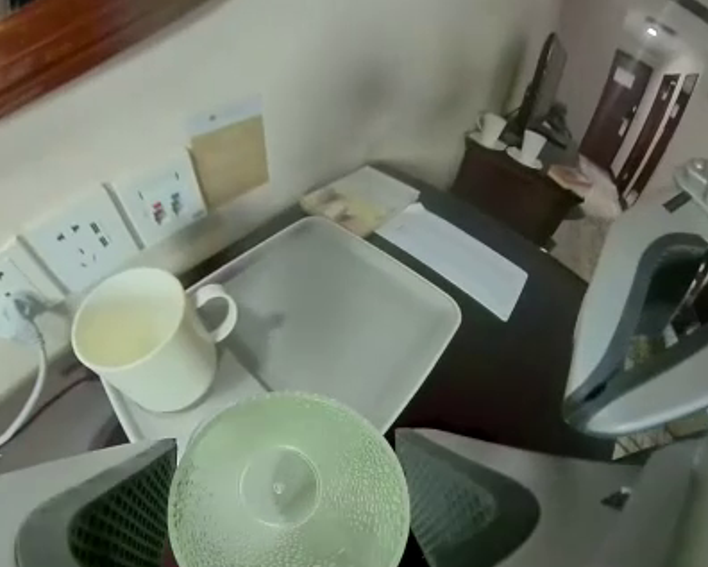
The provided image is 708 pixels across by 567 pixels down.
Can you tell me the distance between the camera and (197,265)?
316 millimetres

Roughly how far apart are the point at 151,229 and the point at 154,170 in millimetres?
66

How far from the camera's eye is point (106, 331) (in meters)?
0.134

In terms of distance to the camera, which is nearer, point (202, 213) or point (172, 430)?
point (172, 430)

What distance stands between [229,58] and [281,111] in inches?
3.96

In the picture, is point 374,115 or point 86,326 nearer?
point 86,326

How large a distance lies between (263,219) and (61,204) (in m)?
0.268

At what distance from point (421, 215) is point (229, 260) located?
307 millimetres

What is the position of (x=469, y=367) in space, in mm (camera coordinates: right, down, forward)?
(126, 87, 282)

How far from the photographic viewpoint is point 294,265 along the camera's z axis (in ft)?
1.026

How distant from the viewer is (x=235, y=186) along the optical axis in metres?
0.317

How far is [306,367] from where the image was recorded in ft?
0.769

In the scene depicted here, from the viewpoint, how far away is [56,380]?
169 millimetres

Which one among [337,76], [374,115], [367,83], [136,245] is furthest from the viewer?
[374,115]

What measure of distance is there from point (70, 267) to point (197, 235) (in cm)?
15.6

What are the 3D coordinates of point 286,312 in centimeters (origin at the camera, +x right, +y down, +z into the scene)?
(-6.8, 2.9, 26.9)

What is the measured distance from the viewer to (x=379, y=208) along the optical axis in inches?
16.55

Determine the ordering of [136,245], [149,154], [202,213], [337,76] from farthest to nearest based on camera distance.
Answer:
[337,76] > [202,213] > [136,245] > [149,154]

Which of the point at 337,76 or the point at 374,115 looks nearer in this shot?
the point at 337,76

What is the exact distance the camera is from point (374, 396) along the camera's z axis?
0.232 meters

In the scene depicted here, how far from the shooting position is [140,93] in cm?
16.8

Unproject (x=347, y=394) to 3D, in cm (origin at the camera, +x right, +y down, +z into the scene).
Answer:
(-0.3, 9.7, 22.7)

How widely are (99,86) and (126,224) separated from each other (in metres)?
0.137
